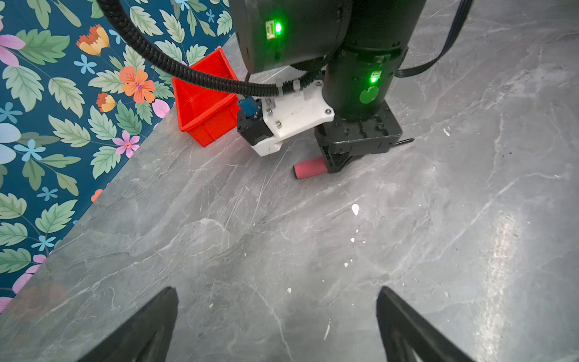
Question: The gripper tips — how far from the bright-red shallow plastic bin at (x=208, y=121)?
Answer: 34.4 cm

